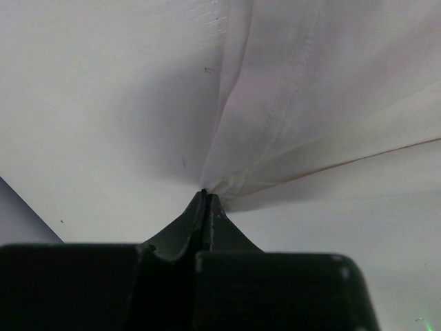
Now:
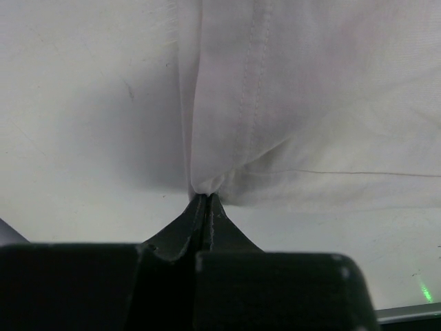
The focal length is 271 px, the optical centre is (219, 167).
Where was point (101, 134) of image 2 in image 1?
[154, 186]
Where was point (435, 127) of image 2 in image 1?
[436, 203]
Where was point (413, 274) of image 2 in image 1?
[416, 319]
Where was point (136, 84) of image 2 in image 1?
[188, 154]
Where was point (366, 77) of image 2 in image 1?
[376, 164]
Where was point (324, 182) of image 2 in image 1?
[336, 237]
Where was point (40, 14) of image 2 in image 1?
[123, 105]
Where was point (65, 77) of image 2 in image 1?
[134, 146]
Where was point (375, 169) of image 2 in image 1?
[382, 230]
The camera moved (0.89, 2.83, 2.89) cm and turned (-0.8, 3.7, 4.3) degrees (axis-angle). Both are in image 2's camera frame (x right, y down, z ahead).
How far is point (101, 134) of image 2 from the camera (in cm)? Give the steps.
Match in image 1: (154, 186)
Lens distortion: small
With the camera's turn undone = (154, 186) rotated by (0.8, -3.7, -4.3) degrees = (137, 188)
Shift in y = 188 - 134 = 54 px
Pixels from centre = 188 - 167 = 21 px
Depth = (focal length * move down - pixels from centre * move ahead) / shift = (271 * 2.83 - 21 * 2.89) / 54 = (766.93 - 60.69) / 54 = 706.24 / 54 = 13.1 cm
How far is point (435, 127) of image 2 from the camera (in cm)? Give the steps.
Match in image 1: (436, 203)
Lens distortion: small
With the camera's turn undone = (436, 203) rotated by (0.8, -3.7, -4.3) degrees = (410, 183)
Shift in y = 183 - 127 = 56 px
Pixels from centre = 183 - 167 = 16 px
Depth = (focal length * move down - pixels from centre * move ahead) / shift = (271 * 2.83 - 16 * 2.89) / 56 = (766.93 - 46.24) / 56 = 720.69 / 56 = 12.9 cm
